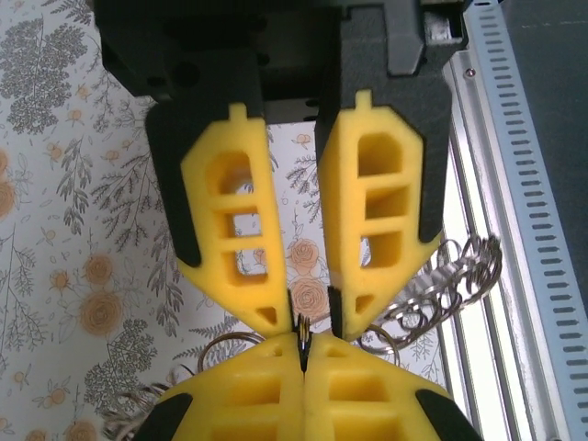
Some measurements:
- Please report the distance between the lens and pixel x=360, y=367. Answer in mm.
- It's about 72 mm away.
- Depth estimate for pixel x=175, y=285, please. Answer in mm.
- Roughly 338 mm from the viewpoint.
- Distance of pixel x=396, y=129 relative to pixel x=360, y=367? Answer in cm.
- Looks like 5.3 cm.
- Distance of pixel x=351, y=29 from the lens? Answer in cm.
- It's roughly 7.6 cm from the lens.
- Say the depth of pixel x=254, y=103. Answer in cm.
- It's roughly 7.9 cm from the lens.
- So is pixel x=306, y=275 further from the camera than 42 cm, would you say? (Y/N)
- N
